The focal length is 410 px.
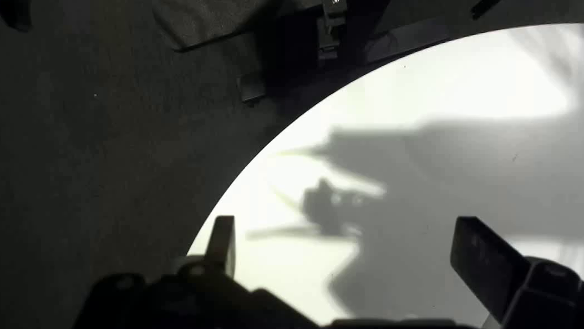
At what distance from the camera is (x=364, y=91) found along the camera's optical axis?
0.502 metres

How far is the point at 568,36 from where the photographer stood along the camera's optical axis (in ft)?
1.615

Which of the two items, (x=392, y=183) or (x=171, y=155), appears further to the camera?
(x=171, y=155)

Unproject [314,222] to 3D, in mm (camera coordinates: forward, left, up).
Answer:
(504, -27, -71)

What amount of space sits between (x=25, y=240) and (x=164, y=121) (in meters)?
0.622

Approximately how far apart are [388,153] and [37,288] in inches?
52.63

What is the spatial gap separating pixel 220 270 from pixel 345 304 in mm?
420

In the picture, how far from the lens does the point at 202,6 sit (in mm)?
420

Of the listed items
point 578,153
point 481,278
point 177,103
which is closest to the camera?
point 481,278

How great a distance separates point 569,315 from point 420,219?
41.7cm

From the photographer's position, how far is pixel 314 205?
504 millimetres

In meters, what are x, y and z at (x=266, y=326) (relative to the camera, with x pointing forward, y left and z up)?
(0.085, 0.005, -0.034)

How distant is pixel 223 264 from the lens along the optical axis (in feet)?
0.401

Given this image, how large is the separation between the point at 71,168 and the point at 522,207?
1265 mm

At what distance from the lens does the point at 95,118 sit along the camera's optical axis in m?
1.275

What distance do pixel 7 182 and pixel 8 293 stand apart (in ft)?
1.238

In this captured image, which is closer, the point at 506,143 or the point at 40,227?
the point at 506,143

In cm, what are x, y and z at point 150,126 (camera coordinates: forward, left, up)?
(126.9, 44.8, 12.0)

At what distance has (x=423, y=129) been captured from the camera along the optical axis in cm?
49.9

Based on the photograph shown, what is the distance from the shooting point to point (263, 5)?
41.9cm

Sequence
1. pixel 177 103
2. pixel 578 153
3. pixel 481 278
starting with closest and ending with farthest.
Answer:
pixel 481 278, pixel 578 153, pixel 177 103

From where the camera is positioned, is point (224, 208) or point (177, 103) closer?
point (224, 208)

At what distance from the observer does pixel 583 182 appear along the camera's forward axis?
48.9 centimetres
